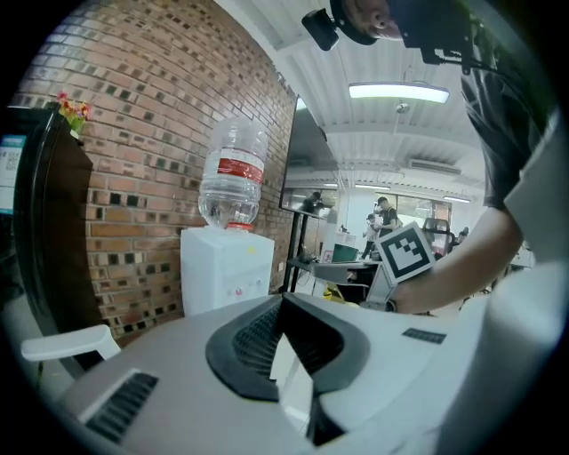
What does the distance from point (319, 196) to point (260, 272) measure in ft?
2.89

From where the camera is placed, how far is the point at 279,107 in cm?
111.2

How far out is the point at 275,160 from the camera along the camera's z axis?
121.7cm

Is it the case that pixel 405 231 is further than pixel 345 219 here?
No

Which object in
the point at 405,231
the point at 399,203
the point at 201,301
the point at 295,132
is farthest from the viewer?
the point at 399,203

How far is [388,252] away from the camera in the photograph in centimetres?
15.3

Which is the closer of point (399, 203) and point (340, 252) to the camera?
point (340, 252)

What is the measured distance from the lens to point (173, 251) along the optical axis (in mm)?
568

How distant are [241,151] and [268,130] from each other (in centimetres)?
84.2

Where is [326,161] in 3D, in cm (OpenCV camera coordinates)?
(42.8, -63.8, 125.1)

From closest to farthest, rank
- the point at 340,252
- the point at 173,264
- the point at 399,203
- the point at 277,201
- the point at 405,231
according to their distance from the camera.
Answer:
the point at 405,231 < the point at 173,264 < the point at 277,201 < the point at 340,252 < the point at 399,203

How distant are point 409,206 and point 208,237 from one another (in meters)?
7.22

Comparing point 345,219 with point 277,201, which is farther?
point 345,219

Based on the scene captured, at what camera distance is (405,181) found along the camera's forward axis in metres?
4.13

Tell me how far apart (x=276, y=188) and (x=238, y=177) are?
86.8 centimetres

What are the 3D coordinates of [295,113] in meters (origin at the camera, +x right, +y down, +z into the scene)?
(0.067, -0.656, 0.658)

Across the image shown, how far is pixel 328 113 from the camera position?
80.42 inches

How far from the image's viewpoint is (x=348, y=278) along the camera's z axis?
0.20 metres

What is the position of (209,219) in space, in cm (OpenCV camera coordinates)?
(-28.8, -2.0, 47.7)

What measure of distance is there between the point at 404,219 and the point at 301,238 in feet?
20.32

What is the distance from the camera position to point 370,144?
8.775 feet

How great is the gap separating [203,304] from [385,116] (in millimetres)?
3385

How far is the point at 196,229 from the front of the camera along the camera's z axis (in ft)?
1.68
